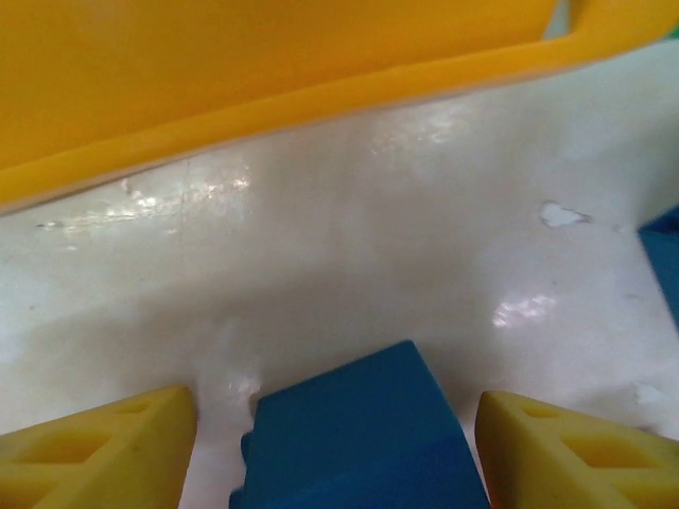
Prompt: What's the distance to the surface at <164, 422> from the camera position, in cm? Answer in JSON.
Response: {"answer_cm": 8.0}

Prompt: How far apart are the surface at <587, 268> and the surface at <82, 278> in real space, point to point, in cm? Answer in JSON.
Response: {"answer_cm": 11.1}

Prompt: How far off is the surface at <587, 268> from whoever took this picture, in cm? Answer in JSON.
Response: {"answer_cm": 9.4}

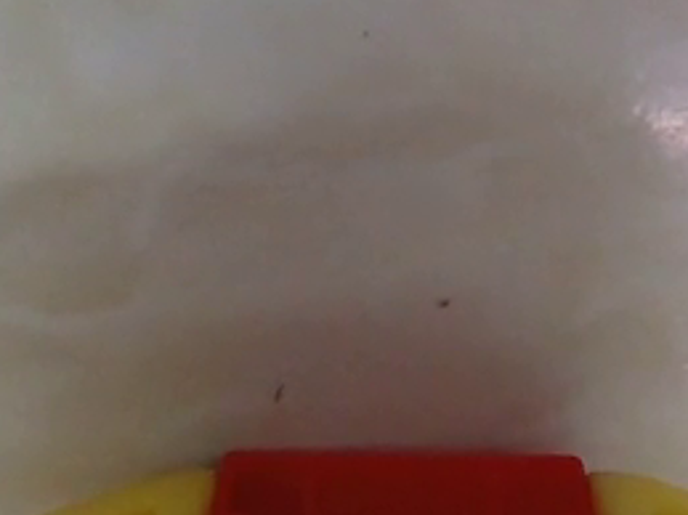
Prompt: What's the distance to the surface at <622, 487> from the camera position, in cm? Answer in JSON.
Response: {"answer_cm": 8.9}

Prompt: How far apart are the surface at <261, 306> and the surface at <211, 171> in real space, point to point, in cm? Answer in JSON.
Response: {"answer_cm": 1.3}

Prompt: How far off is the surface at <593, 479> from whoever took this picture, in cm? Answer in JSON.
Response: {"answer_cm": 9.3}

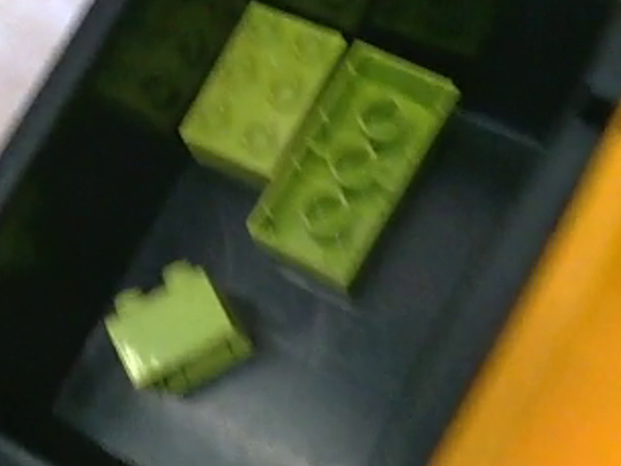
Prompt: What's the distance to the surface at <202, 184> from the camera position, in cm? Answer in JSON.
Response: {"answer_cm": 25.8}

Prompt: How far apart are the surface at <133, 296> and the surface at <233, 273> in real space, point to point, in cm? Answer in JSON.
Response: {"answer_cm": 3.3}

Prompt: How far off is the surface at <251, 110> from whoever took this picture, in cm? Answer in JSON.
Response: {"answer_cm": 24.2}

